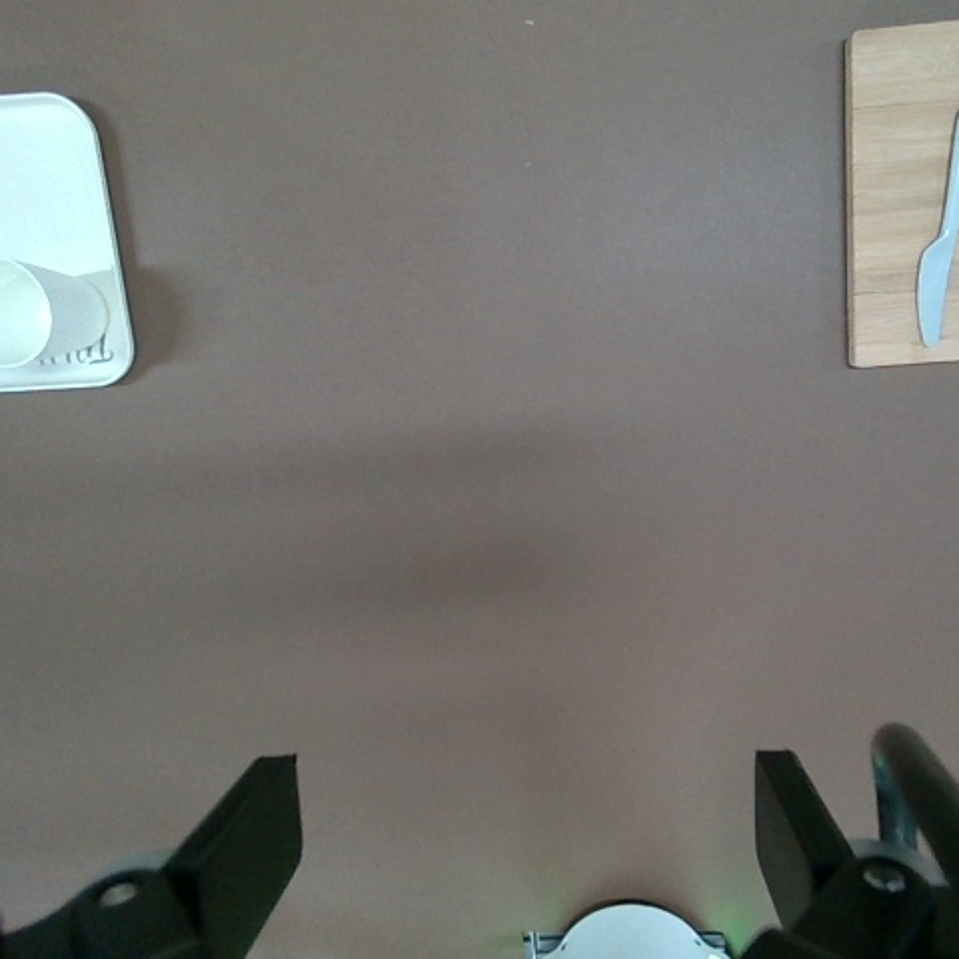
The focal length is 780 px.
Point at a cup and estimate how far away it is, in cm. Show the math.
Location: (10, 310)
Edge pixels: (24, 264), (24, 362)
Apparent size = 362 - 264 = 98 px
True size ≈ 7.4 cm
Distance = focal length × true size / apparent size = 780 × 7.4 / 98 = 58.9 cm
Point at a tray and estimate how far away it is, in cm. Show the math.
Location: (20, 184)
Edge pixels: (20, 95), (35, 388)
Apparent size = √((35 - 20)² + (388 - 95)²) = 293 px
True size ≈ 22.1 cm
Distance = focal length × true size / apparent size = 780 × 22.1 / 293 = 58.8 cm
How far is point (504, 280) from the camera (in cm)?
59.6
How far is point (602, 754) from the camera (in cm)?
67.8
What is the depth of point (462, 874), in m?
0.709
